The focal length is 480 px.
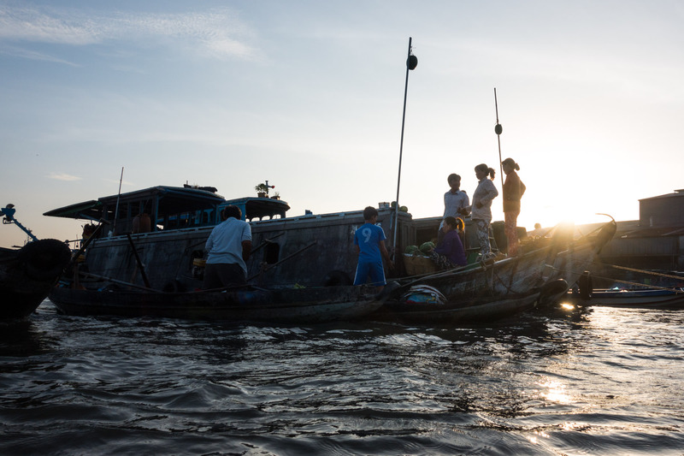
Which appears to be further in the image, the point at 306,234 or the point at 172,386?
the point at 306,234

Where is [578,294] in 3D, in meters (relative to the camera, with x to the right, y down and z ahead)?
(7.93, 2.24, 16.20)

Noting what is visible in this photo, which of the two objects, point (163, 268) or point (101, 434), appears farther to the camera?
point (163, 268)

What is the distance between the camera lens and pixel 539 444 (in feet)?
7.62

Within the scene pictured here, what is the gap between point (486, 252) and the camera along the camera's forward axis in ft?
31.0

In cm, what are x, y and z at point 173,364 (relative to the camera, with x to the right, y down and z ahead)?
(-153, 123, 437)

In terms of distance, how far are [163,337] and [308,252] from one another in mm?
7043

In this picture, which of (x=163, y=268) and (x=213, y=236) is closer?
(x=213, y=236)

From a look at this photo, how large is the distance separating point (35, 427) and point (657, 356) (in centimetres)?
582

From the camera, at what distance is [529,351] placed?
213 inches

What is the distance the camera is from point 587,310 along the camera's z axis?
42.9 ft

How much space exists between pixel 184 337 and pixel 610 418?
16.3 feet

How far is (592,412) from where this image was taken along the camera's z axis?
9.50ft

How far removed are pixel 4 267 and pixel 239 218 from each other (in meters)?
3.74

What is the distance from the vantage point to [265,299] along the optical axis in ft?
26.1

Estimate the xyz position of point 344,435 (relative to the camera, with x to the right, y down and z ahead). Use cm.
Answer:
(2, 105, 244)

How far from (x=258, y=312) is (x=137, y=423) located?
5.40 m

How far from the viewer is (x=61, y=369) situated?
158 inches

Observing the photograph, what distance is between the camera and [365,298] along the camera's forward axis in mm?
7348

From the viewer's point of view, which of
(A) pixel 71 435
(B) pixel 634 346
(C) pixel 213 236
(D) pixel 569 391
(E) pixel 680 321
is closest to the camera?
(A) pixel 71 435

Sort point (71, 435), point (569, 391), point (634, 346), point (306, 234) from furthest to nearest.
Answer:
point (306, 234)
point (634, 346)
point (569, 391)
point (71, 435)

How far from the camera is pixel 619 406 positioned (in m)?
3.08

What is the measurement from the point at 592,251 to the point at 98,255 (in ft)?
53.6
